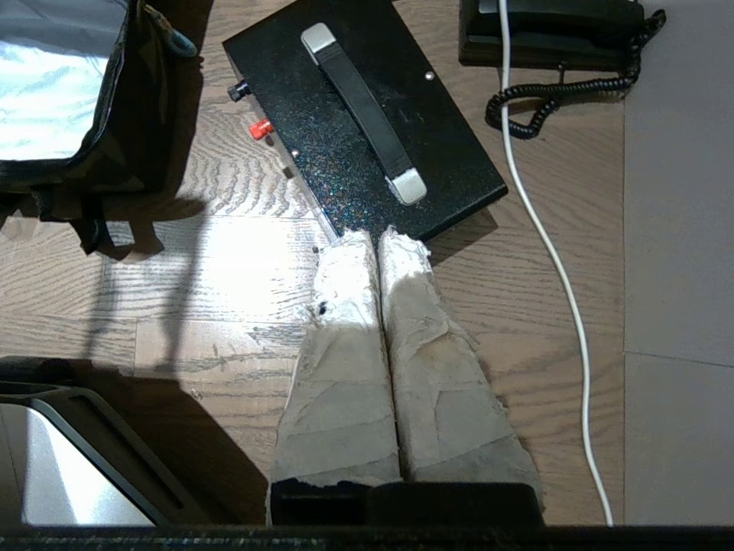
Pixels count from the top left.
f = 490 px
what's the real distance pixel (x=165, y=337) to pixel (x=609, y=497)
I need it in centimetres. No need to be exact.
approx. 58 centimetres
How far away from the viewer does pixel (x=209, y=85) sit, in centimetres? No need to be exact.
approx. 62 centimetres
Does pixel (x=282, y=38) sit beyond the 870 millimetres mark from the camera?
no
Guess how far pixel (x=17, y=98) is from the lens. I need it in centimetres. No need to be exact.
approx. 59 centimetres
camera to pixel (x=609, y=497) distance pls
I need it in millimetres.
approx. 611 millimetres
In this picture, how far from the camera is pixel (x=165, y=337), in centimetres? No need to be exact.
approx. 59 centimetres
